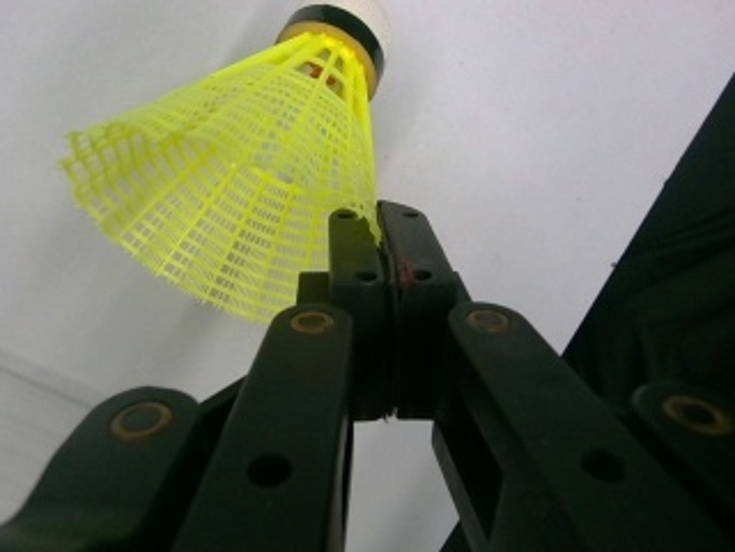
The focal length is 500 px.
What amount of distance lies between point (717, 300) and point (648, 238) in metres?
0.05

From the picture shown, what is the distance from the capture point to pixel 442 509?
197mm

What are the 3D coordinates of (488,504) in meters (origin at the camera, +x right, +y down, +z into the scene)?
(0.017, 0.033, 0.073)

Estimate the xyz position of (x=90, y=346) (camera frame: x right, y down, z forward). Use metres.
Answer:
(-0.089, 0.023, 0.157)

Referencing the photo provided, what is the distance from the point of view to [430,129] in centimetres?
17.1

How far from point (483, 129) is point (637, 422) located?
132 millimetres

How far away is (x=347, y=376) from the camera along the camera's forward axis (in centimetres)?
6.7

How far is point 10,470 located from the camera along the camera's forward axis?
0.515ft

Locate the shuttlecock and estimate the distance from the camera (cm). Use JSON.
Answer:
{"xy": [240, 194], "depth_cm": 12.7}

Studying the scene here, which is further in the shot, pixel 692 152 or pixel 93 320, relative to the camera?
pixel 692 152

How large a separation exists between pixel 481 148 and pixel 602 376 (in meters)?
0.18

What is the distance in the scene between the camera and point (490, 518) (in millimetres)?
71

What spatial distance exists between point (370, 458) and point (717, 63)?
7.77 inches

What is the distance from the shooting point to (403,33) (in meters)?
0.16

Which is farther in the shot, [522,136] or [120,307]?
[522,136]

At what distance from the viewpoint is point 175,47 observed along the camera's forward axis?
0.15 meters

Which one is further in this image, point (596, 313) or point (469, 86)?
point (596, 313)

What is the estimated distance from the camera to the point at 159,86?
149 mm
